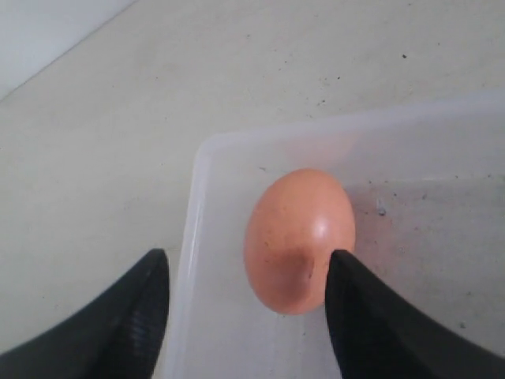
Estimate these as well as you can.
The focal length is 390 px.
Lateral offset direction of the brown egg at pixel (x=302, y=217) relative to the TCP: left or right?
right
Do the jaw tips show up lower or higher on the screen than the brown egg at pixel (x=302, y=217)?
lower
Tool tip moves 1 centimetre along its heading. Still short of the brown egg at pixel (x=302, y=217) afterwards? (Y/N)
Y
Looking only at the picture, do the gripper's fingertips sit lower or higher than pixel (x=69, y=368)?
higher
